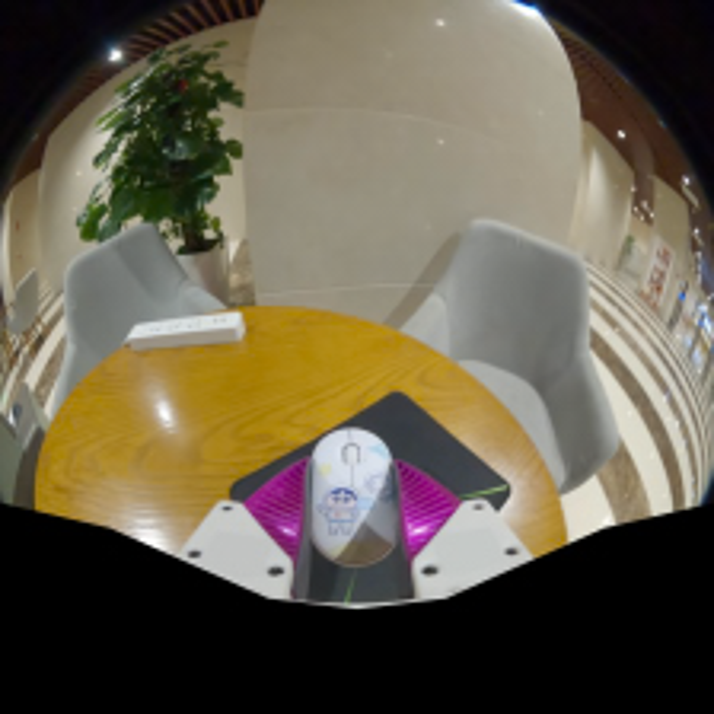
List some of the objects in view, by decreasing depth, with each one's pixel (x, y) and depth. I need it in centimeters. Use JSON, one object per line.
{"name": "gray chair", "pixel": [511, 304], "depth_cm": 82.6}
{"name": "white power strip", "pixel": [199, 329], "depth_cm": 40.2}
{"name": "black mouse pad", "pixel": [403, 425], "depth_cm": 32.5}

